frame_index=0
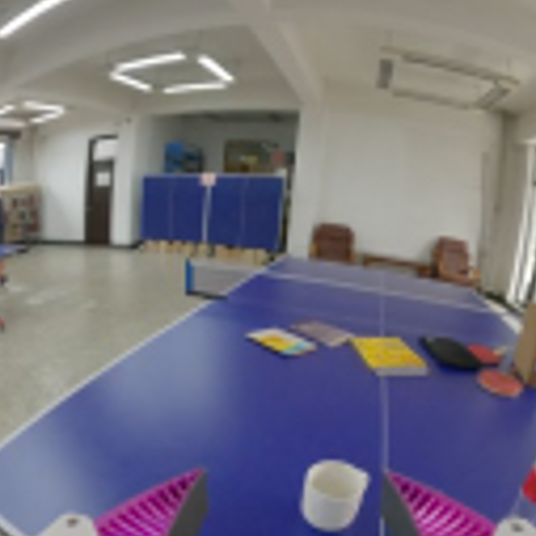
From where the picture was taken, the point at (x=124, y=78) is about 5.17 meters away.
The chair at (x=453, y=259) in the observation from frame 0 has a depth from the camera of 5.88 meters.
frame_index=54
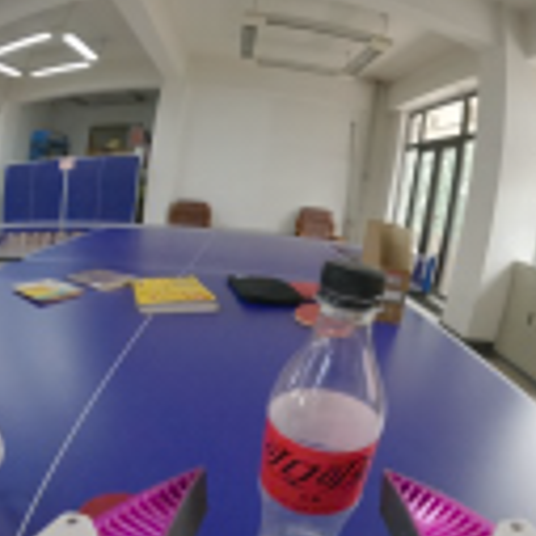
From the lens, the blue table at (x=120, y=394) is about 0.46 meters away.
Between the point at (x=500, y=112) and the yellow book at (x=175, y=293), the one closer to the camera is the yellow book at (x=175, y=293).
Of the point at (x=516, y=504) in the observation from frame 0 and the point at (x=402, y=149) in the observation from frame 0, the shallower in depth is the point at (x=516, y=504) in the observation from frame 0.
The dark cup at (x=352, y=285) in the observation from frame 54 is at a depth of 0.16 meters.
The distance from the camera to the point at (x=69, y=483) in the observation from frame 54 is 0.28 meters.
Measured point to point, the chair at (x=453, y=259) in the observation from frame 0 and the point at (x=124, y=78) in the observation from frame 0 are 6.39 meters apart.
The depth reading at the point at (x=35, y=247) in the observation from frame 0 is 8.36 meters.
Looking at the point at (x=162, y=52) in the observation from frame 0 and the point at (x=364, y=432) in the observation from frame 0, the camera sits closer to the point at (x=364, y=432) in the observation from frame 0.
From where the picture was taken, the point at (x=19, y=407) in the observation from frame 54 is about 0.38 meters away.
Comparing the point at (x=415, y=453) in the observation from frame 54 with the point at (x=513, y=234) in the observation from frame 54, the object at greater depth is the point at (x=513, y=234) in the observation from frame 54.
